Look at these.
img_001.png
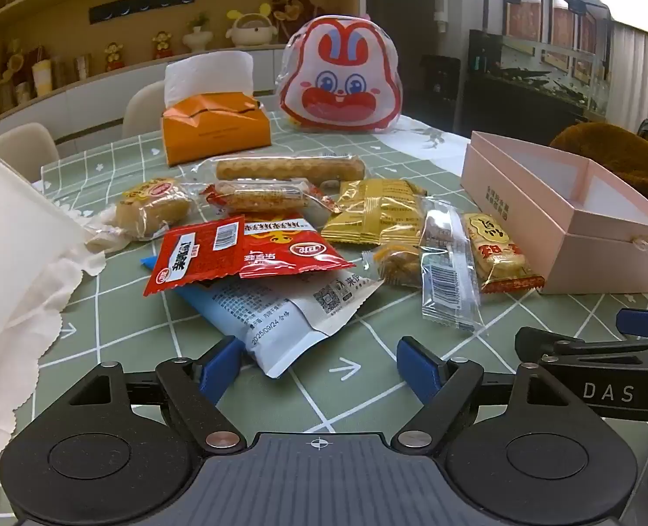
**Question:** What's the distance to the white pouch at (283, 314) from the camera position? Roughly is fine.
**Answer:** 6in

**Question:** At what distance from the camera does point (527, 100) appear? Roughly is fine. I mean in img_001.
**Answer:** 61in

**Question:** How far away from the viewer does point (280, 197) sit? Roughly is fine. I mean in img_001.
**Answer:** 9in

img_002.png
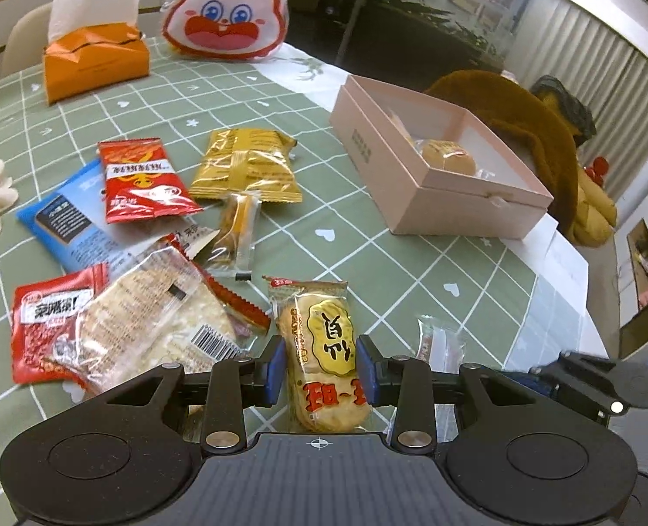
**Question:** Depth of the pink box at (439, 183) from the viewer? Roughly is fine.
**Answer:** 9in

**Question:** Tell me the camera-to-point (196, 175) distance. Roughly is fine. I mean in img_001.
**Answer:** 14in

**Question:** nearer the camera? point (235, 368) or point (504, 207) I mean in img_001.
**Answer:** point (235, 368)

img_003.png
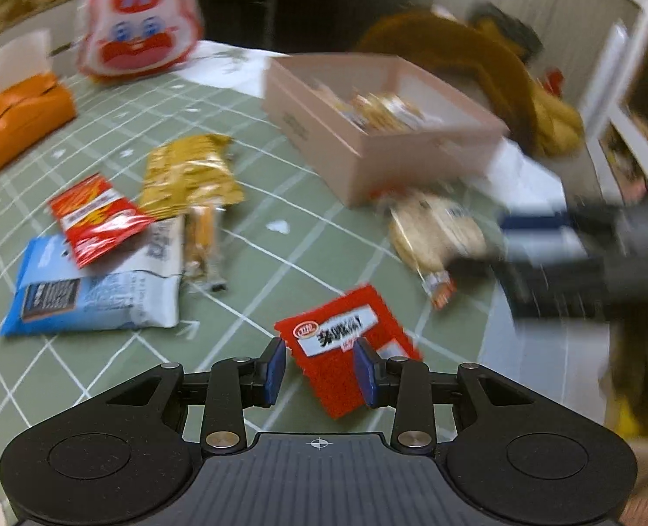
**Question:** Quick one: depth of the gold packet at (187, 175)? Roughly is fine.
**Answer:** 9in

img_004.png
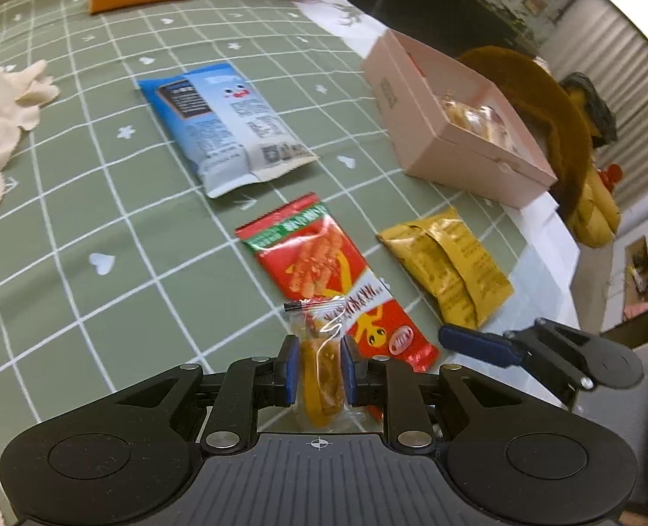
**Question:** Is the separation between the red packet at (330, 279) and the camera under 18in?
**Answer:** yes

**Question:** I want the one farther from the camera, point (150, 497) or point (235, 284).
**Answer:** point (235, 284)

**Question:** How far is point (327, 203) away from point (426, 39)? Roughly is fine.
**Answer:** 85in

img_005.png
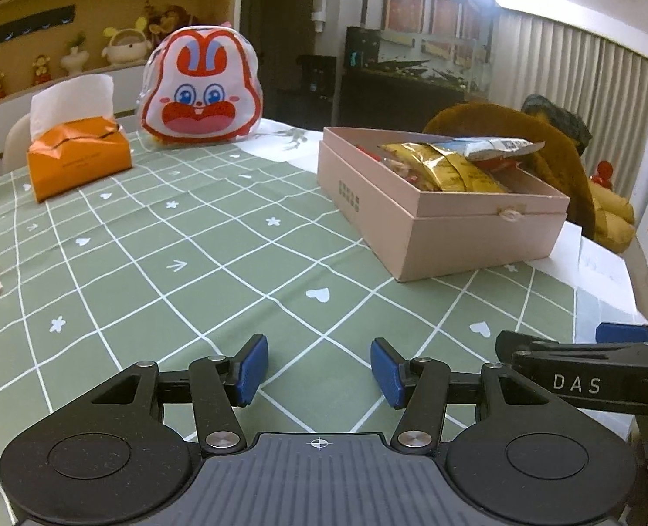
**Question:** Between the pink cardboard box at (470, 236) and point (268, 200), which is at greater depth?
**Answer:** point (268, 200)

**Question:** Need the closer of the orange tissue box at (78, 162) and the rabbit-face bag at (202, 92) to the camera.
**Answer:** the orange tissue box

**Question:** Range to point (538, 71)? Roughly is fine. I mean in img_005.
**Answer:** 122in

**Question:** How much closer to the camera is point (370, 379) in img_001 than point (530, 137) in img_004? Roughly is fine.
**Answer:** 7in

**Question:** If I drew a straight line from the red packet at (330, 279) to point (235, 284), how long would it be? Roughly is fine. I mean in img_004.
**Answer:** 2in

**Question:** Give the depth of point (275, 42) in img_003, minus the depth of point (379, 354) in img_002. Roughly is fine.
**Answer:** 72in

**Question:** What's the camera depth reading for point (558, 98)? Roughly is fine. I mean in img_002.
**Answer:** 54in

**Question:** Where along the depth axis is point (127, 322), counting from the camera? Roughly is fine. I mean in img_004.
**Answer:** 6in

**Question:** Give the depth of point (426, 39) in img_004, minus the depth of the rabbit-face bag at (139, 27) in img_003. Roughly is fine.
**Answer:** 54in

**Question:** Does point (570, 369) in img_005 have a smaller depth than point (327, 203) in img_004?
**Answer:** yes

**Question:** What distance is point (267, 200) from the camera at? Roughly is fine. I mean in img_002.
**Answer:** 9in

